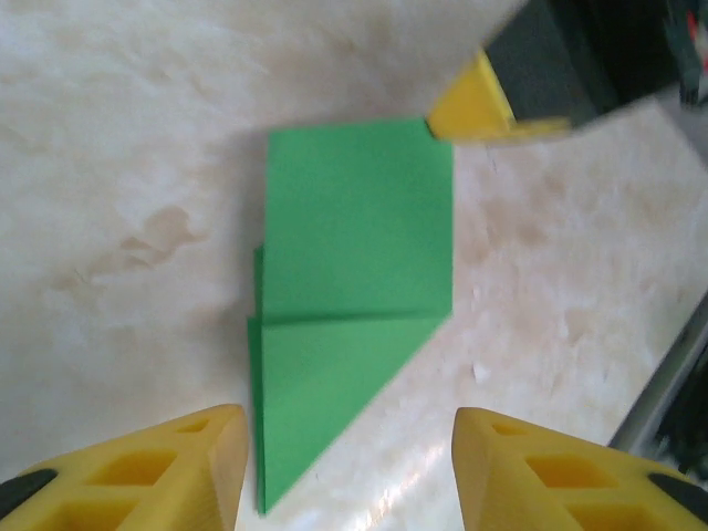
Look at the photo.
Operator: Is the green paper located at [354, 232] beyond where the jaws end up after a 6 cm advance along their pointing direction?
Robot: yes
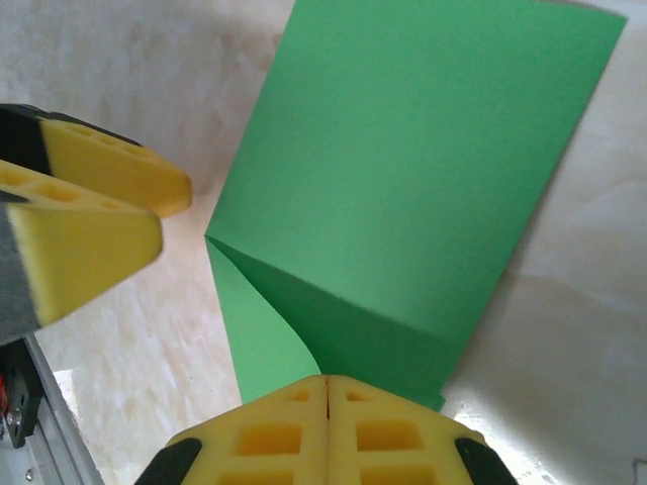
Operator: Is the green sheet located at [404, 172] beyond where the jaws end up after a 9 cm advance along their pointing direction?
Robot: no
